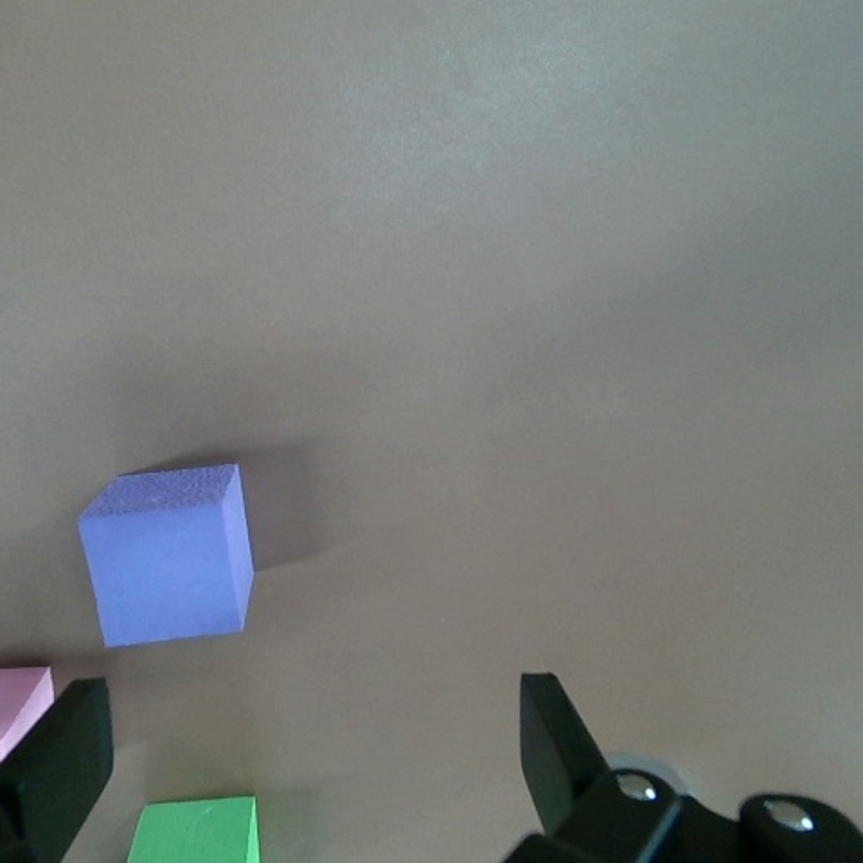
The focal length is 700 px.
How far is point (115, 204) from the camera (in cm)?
31.1
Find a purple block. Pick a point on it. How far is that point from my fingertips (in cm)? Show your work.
Where the fingertips would meet: at (316, 687), depth ≈ 16.4 cm
Purple block: at (164, 534), depth ≈ 28.8 cm
Ahead = object depth − fingertip depth = 28.8 − 16.4 = 12.4 cm
Right of the fingertips ≈ -7.1 cm
Down from the fingertips ≈ -1.8 cm
Total distance = √(ahead² + right² + down²) = √(12.4² + (-7.1)² + (-1.8)²) = 14.4 cm
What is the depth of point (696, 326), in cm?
34.3
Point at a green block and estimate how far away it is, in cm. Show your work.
Location: (196, 831)
Edge pixels: (137, 829), (256, 829)
Size in the image = 256 − 137 = 119 px
Real size ≈ 6.4 cm
Depth = focal length × real size / size in the image = 700 × 6.4 / 119 = 37.6 cm
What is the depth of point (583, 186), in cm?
32.3
